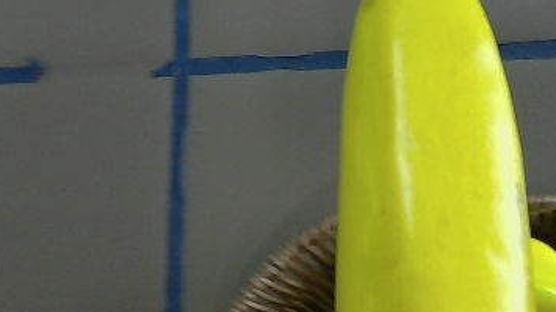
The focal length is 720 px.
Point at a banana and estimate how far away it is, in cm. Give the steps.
Location: (434, 311)
Endpoints: (338, 235), (527, 229)
Apparent size = √((527 − 338)² + (235 − 229)²) = 189 px
Physical size ≈ 3.2 cm
Depth = focal length × physical size / apparent size = 720 × 3.2 / 189 = 12.2 cm
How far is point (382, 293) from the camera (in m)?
0.116
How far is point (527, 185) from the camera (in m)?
0.372
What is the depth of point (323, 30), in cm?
40.2
